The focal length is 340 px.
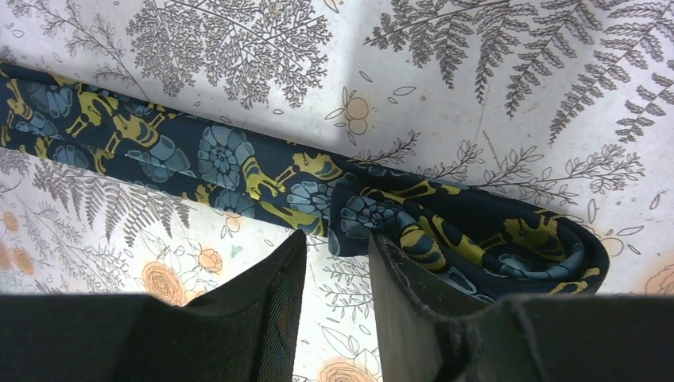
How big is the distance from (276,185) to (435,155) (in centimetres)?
7.6

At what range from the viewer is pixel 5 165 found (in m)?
0.27

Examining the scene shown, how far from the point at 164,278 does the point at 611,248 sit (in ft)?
0.84

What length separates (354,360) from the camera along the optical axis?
199 mm

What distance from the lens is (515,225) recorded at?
132 mm

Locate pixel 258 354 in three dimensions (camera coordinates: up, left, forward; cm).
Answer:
(-3.0, 1.5, 6.3)

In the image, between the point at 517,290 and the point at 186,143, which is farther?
the point at 186,143

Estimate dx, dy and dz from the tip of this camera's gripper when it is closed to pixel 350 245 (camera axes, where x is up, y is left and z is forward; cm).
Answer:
(-0.4, -0.5, 0.0)

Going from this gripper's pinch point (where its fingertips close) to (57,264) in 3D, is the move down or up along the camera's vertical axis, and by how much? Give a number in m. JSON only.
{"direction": "down", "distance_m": 0.041}

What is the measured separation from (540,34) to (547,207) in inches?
2.56

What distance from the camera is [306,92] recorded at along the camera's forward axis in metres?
0.16

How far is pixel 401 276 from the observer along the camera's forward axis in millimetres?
91

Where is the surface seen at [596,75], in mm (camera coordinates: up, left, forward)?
(42, -89, 118)

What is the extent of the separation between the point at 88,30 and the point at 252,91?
0.379ft

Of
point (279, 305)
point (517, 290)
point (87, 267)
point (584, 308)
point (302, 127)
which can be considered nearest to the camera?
point (584, 308)

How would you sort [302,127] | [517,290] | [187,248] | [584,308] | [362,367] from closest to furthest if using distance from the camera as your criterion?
[584,308]
[517,290]
[302,127]
[362,367]
[187,248]

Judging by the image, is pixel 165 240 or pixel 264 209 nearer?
pixel 264 209

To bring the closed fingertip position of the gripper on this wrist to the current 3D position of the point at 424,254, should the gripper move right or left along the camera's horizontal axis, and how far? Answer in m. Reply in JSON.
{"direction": "right", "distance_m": 0.032}

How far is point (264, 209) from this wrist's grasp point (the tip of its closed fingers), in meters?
0.05

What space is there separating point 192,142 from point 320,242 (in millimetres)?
85

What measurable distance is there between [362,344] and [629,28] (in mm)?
180

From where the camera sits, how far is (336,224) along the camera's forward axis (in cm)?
14.8

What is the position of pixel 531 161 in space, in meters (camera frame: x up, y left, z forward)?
(0.013, -0.075, 0.134)

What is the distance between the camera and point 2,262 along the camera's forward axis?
1.069 ft

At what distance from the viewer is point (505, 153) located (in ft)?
0.45

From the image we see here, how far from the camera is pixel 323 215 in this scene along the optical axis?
165 millimetres

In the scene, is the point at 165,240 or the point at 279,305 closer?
the point at 279,305
